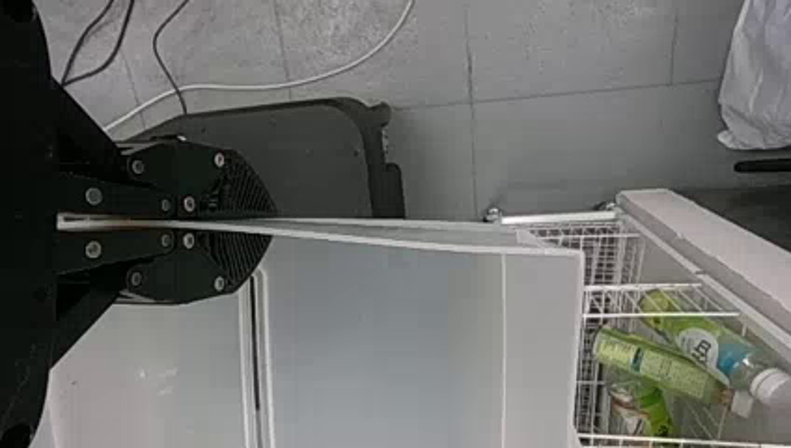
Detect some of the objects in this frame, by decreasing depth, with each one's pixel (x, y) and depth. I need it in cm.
1. white plastic bag: [756, 84]; 70.8 cm
2. green plastic bottle: [732, 359]; 44.4 cm

